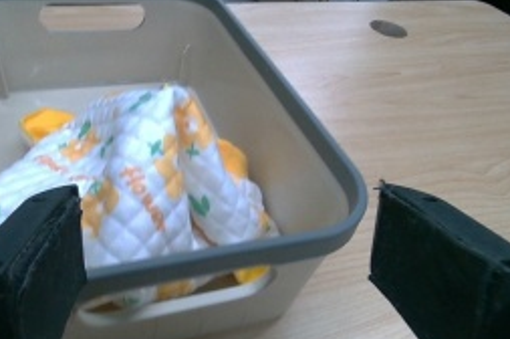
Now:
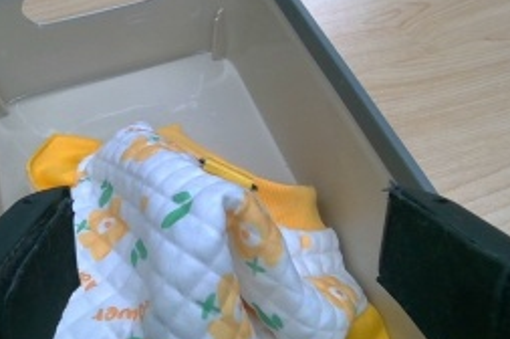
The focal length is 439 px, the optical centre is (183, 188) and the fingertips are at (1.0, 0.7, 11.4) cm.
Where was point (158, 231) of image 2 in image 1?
[125, 114]
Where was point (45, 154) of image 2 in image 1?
[36, 118]
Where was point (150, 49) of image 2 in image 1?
[130, 69]
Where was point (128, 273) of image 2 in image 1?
[95, 163]
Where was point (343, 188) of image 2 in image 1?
[271, 158]
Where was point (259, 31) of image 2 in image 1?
[217, 61]
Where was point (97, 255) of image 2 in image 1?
[72, 159]
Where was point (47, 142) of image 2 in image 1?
[38, 111]
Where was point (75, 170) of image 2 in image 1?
[60, 127]
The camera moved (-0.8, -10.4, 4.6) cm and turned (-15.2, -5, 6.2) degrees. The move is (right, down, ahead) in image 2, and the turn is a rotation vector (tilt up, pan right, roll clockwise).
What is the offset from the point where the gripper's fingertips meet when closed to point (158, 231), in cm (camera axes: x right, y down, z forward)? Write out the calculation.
Same point in image 1: (125, 114)
Lens distortion: small
Without the rotation = (125, 114) rotated by (15.2, 5, -6.2) degrees = (146, -8)
Disparity in y = -8 − 231 = -239 px
Pixels from centre = -8 − 188 = -196 px
Depth = (focal length × move down − pixels from centre × move ahead) / disparity = (439 × (-10.4) − (-196) × 4.6) / (-239) = (-4565.6 − (-901.6)) / (-239) = -3664 / (-239) = 15.3 cm
Right of the camera = (x − centre x) × depth / focal length = (158 − 183) × 15.3 / 439 = -0.9 cm
Down from the camera = (y − centre y) × depth / focal length = (231 − 188) × 15.3 / 439 = 1.5 cm
Offset = (right, down, depth) − fingertips = (-0.9, 1.5, 15.3) − (1.0, 0.7, 11.4) = (-1.9, 0.8, 3.9) cm
Between the fingers? no
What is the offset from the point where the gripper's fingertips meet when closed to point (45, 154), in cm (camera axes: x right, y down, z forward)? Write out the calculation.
Same point in image 1: (36, 118)
Lens distortion: small
Without the rotation = (36, 118) rotated by (15.2, 5, -6.2) degrees = (55, 10)
Disparity in y = 10 − 154 = -144 px
Pixels from centre = 10 − 188 = -178 px
Depth = (focal length × move down − pixels from centre × move ahead) / disparity = (439 × (-10.4) − (-178) × 4.6) / (-144) = (-4565.6 − (-818.8)) / (-144) = -3746.8 / (-144) = 26.0 cm
Right of the camera = (x − centre x) × depth / focal length = (45 − 183) × 26.0 / 439 = -8.2 cm
Down from the camera = (y − centre y) × depth / focal length = (154 − 188) × 26.0 / 439 = -2.0 cm
Offset = (right, down, depth) − fingertips = (-8.2, -2.0, 26.0) − (1.0, 0.7, 11.4) = (-9.2, -2.7, 14.6) cm
Between the fingers? no
